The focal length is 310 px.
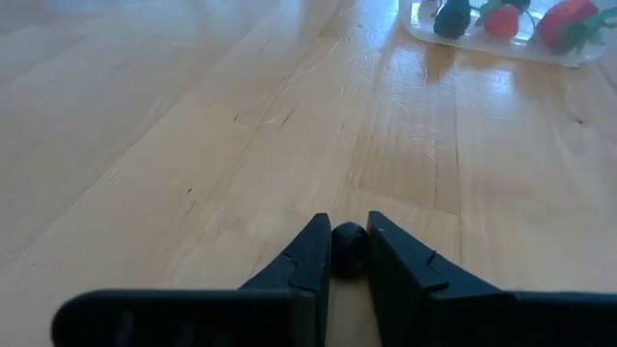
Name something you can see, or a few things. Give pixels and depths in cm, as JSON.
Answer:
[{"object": "small dark berry", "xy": [348, 253], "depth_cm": 9.8}]

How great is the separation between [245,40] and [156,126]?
3.84 inches

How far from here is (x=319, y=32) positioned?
22.8cm

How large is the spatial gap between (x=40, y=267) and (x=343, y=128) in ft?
0.426

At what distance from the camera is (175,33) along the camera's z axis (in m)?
0.213

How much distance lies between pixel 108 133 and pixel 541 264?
18.8cm

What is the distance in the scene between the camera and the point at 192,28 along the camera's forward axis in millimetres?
220

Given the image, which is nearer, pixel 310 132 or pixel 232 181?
pixel 232 181

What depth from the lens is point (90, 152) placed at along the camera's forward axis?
13.5cm

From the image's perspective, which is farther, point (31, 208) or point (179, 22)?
point (179, 22)

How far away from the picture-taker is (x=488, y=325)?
36 mm

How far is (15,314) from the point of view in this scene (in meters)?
0.091

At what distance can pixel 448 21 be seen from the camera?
20.9 centimetres

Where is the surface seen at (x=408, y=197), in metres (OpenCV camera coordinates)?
(0.040, 0.009, 0.130)

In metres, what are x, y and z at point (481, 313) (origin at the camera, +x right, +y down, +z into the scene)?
(0.020, 0.016, 0.037)

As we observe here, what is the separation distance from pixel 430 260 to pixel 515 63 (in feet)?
0.682

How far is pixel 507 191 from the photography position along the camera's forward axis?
0.136 meters

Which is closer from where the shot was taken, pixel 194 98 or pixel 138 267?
pixel 138 267
